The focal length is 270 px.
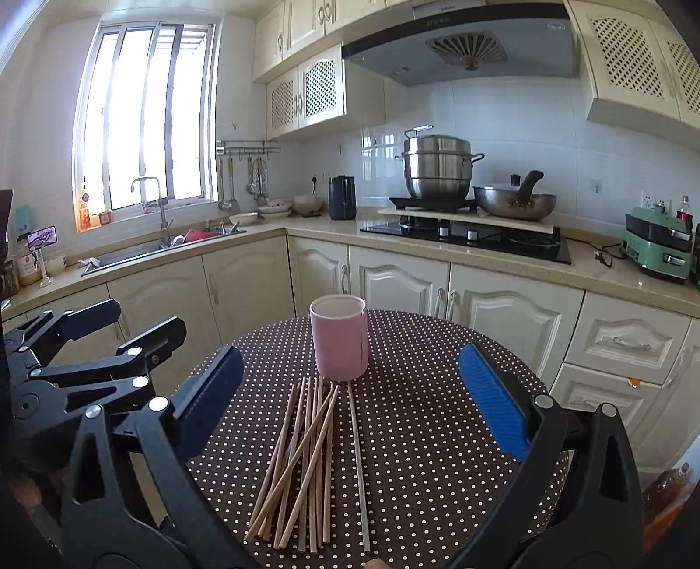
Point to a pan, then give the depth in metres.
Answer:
(514,204), 0.700 metres

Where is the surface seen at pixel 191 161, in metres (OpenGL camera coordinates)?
(-1.027, 0.697, -1.412)

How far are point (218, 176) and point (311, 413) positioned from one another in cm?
161.1

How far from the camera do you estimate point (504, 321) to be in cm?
66.9

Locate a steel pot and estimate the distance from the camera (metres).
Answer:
(437, 169), 0.905 metres

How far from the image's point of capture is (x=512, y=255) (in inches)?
25.74

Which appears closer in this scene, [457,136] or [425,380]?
[425,380]

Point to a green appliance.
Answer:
[654,247]

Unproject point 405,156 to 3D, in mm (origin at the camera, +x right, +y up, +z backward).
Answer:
(214, 448, -983)

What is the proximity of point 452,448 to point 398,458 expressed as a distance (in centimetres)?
6.4

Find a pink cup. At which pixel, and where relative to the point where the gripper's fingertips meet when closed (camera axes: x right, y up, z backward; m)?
(339, 335), offset (-0.017, -0.052, -0.226)

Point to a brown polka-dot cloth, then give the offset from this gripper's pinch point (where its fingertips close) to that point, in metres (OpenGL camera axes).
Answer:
[415, 416], offset (0.082, -0.152, -0.174)

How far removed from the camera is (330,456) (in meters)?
0.245

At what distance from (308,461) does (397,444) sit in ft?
0.343

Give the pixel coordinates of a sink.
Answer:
(144, 250)

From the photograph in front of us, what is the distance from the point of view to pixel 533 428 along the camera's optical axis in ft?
0.192

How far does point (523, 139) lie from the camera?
3.026ft

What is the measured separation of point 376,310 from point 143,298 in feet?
2.892

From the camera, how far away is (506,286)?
2.112ft

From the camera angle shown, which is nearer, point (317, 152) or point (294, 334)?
point (294, 334)

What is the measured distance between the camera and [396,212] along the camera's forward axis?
3.242 feet

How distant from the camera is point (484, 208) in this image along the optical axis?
33.19 inches
